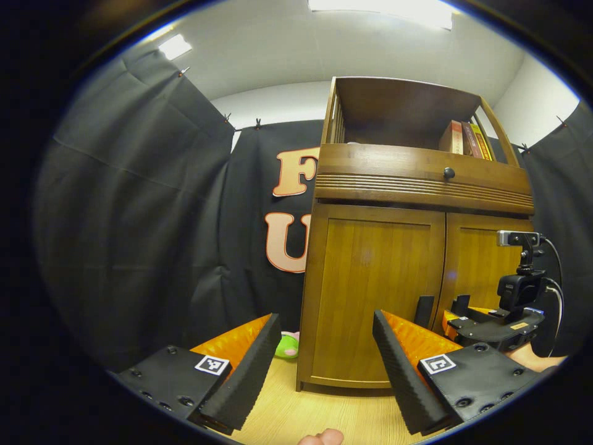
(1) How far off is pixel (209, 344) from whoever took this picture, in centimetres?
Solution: That's 9.0 cm.
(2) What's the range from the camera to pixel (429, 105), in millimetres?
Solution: Estimated at 531 mm.
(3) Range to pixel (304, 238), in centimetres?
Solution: Around 90.1 cm.
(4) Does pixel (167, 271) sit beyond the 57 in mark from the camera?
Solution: no
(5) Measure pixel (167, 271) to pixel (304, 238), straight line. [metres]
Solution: 0.646 m
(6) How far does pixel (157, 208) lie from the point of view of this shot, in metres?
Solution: Maybe 0.648 m.
